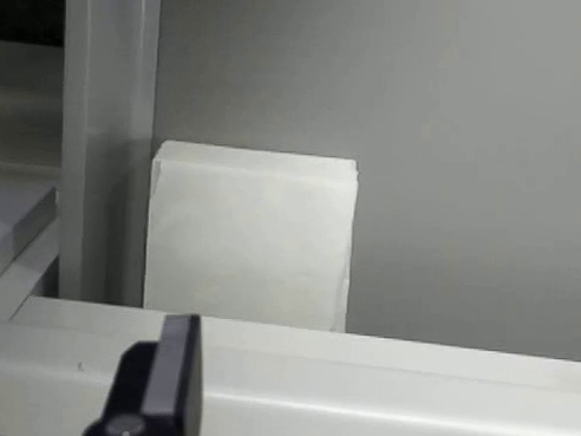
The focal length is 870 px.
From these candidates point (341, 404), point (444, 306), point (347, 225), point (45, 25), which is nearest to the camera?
point (341, 404)

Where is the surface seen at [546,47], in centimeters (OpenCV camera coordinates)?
(13.6, -9.0, 46.7)

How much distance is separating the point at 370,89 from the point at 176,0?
0.11 meters

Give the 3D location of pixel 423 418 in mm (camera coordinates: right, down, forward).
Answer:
(49, 74, 317)

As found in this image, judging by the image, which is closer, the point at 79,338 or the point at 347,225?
the point at 79,338

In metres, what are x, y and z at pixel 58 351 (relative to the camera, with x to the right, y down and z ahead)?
(-0.087, 0.050, 0.322)

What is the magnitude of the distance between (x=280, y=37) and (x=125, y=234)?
0.14 meters

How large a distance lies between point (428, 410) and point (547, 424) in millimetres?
45

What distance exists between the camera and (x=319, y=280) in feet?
1.53

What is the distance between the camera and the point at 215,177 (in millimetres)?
448

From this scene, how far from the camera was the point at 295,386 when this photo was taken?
321mm

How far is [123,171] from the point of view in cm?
46.1

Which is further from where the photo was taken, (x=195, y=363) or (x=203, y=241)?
(x=203, y=241)

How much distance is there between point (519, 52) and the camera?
0.47 meters

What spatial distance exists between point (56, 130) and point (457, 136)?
1.042 feet

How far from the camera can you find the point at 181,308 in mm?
473

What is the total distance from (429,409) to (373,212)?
0.20 metres

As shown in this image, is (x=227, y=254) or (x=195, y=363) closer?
(x=195, y=363)

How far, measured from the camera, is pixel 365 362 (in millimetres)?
364

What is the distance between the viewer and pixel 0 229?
451 mm

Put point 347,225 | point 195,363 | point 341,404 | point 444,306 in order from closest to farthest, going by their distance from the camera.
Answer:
point 195,363 < point 341,404 < point 347,225 < point 444,306

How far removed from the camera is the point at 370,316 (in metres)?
0.53

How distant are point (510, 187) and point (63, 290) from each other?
0.836 feet
